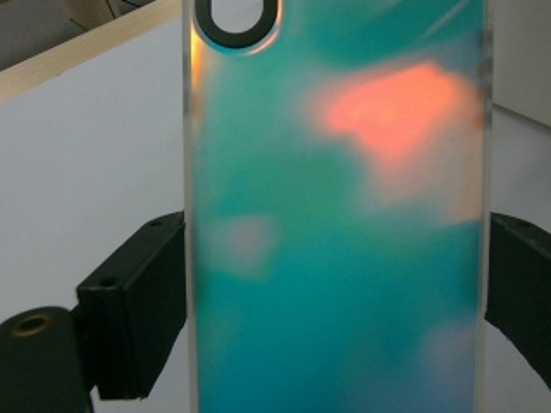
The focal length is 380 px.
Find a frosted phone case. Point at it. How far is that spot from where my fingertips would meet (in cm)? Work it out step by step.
Where the fingertips would meet: pixel (335, 231), depth ≈ 11.4 cm
Frosted phone case: pixel (334, 148), depth ≈ 7.5 cm
Ahead = object depth - fingertip depth = 7.5 - 11.4 = -3.9 cm
Right of the fingertips ≈ -0.3 cm
Down from the fingertips ≈ -1.9 cm
Distance = √(ahead² + right² + down²) = √((-3.9)² + (-0.3)² + (-1.9)²) = 4.3 cm
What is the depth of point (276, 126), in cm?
7.6
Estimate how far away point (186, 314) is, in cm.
8.4
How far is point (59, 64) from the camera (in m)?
0.371
